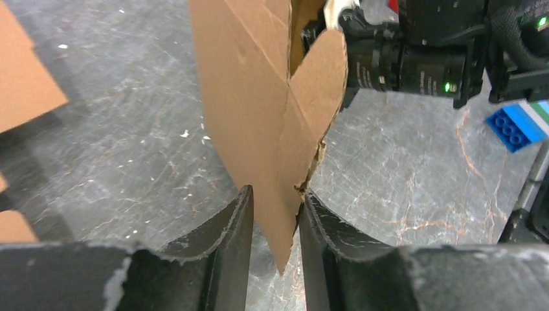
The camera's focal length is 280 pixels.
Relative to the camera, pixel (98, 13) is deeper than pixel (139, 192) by 107 mm.
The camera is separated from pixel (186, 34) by 405 mm.
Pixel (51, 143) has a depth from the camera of 290 mm.
